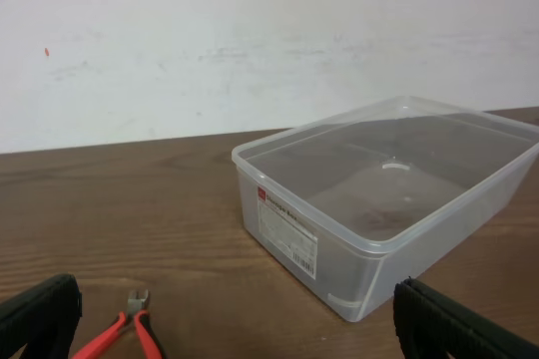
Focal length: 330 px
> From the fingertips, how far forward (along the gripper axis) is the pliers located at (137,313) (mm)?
126 mm.
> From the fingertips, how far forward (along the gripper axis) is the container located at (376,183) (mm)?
333 mm.
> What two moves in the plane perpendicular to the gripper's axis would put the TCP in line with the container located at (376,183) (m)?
Right 0.194 m, down 0.132 m.
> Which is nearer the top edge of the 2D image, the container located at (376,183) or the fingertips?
The container located at (376,183).
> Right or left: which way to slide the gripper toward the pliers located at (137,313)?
Left.
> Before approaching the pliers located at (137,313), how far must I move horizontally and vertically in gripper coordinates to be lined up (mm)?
Left 85 mm, down 151 mm.
